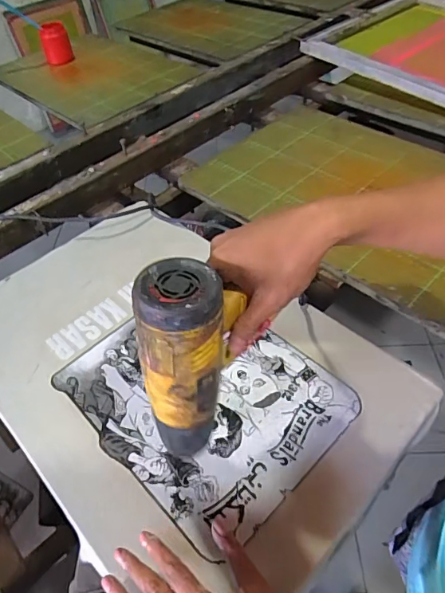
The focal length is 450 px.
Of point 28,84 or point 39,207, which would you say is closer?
point 39,207

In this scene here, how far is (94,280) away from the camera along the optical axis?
2.322ft

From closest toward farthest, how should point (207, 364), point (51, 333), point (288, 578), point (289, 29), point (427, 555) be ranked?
point (207, 364)
point (288, 578)
point (427, 555)
point (51, 333)
point (289, 29)

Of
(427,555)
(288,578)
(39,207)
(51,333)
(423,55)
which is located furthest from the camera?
(423,55)

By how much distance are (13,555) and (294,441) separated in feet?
3.080

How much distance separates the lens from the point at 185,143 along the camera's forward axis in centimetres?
94.7

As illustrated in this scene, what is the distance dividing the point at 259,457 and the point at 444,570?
0.200 m

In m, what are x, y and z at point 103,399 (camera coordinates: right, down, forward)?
(-0.151, 0.130, 0.567)

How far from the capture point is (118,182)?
2.896ft

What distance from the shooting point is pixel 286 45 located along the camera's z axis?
1223 mm

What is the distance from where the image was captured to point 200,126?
0.961 m

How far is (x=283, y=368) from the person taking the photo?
582 millimetres

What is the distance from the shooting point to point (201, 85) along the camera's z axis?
1105mm

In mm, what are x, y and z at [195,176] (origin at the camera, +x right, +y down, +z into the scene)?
(-54, -239, 880)

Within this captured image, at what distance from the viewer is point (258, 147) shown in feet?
3.090

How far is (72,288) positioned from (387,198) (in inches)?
19.71

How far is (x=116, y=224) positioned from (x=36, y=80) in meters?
0.681

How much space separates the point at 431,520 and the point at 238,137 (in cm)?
83.9

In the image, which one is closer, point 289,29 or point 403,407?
point 403,407

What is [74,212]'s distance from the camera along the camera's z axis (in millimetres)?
840

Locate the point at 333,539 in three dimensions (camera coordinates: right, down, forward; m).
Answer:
(0.109, 0.239, 0.450)

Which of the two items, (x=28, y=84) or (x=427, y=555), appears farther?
(x=28, y=84)

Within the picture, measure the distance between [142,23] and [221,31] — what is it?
273 mm
